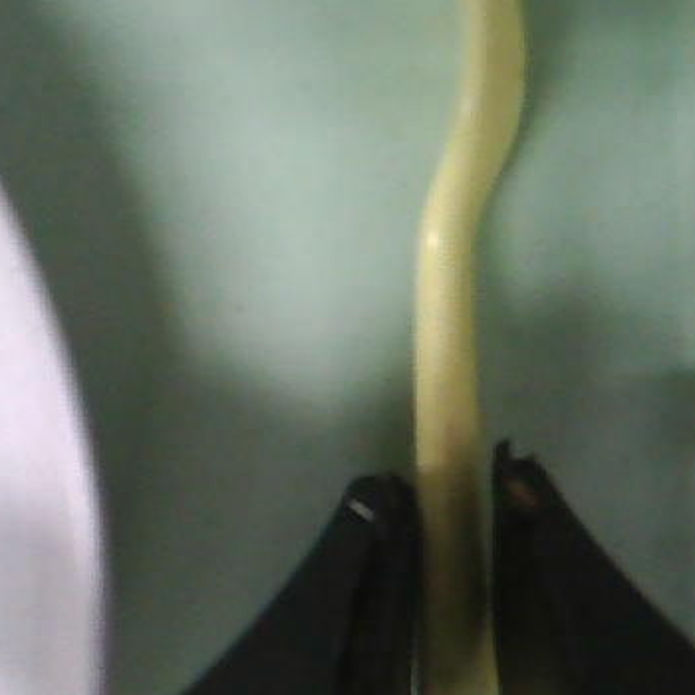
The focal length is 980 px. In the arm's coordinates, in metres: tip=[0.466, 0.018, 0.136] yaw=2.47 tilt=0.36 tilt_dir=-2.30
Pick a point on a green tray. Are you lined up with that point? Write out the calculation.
Green tray: pixel (185, 24)
Going straight down, the gripper lands at: (458, 547)
Error right in the image: about -0.033 m
Error up in the image: about 0.064 m
Image right, in the arm's axes = (cos(yaw), sin(yaw)) = (cos(2.47), sin(2.47)) = (-0.783, 0.622)
Image up, in the arm's axes = (-sin(yaw), cos(yaw)) = (-0.622, -0.783)
Move = error right * image right + error up * image up = -0.033 * (-0.783, 0.622) + 0.064 * (-0.622, -0.783) = (-0.014, -0.071) m
Target = tip + move = (0.466, 0.018) + (-0.014, -0.071) = (0.452, -0.053) m
Distance to move = sqrt((-0.014)^2 + (-0.071)^2) = 0.072 m
Lined up (within 0.02 m)? 0.072 >= 0.02, so no
